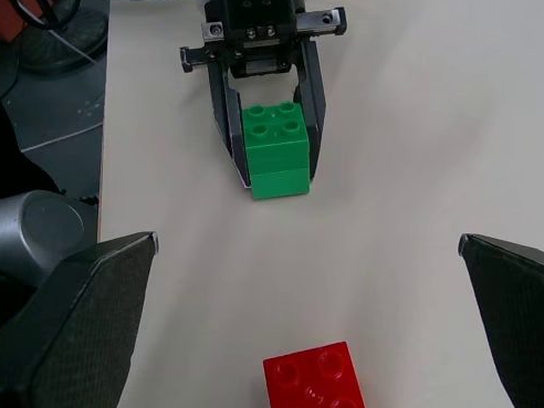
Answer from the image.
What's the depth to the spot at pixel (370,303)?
19.4cm
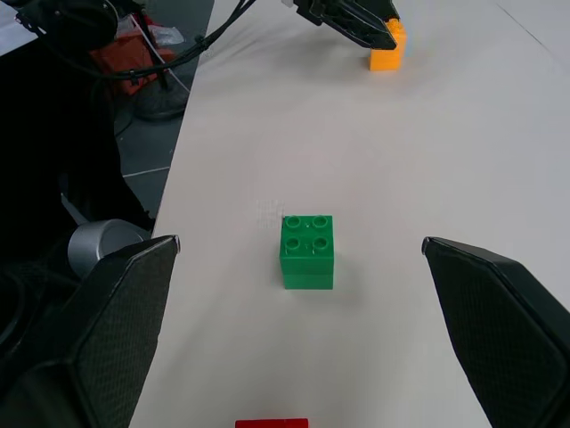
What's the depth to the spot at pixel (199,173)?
30.5cm
